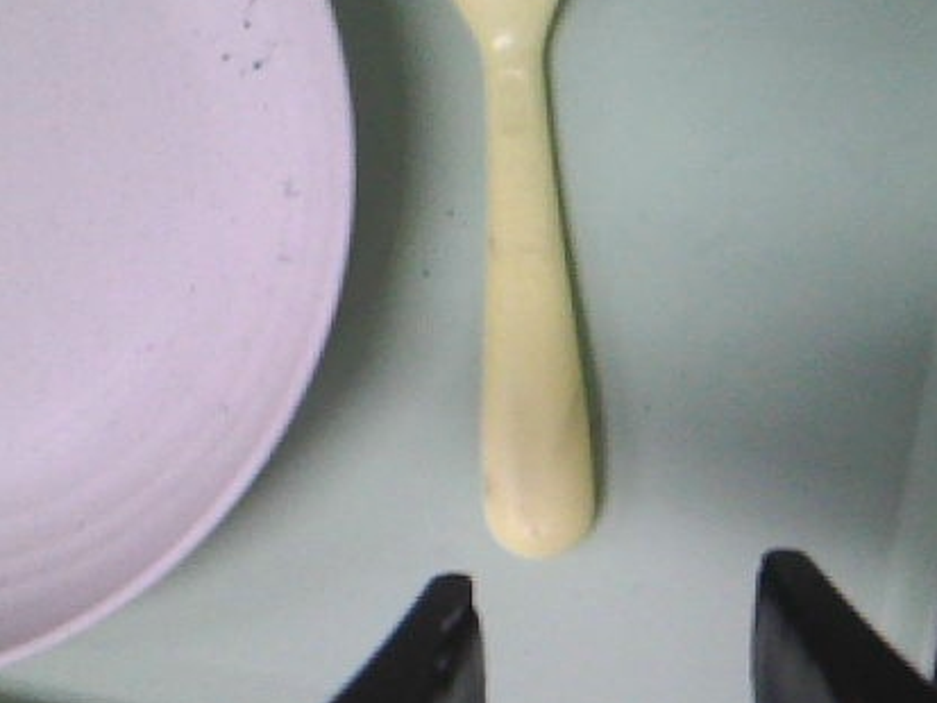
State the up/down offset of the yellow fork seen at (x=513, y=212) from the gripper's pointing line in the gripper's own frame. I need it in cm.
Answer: 1.8 centimeters up.
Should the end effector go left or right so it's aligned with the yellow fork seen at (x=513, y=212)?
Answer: Left.
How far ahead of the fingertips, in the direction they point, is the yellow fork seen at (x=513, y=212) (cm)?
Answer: About 11.6 centimeters.
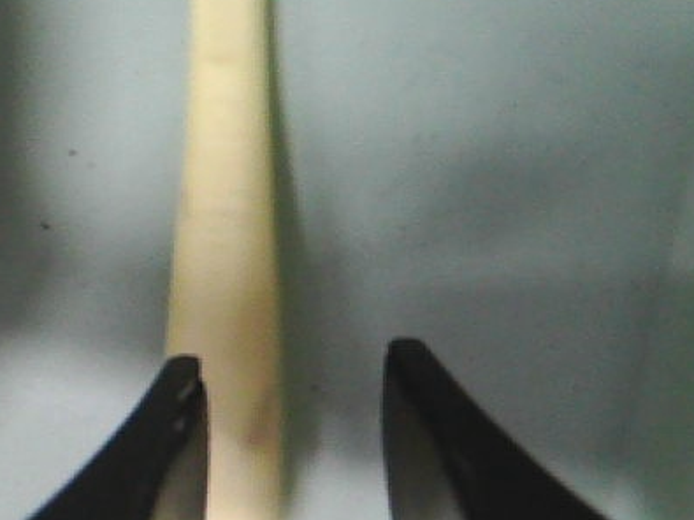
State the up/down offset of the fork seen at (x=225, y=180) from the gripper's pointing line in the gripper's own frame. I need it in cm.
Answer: 2.3 centimeters up.
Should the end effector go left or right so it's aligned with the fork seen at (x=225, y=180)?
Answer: Left.
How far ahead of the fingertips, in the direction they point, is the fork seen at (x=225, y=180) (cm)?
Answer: About 2.9 centimeters.
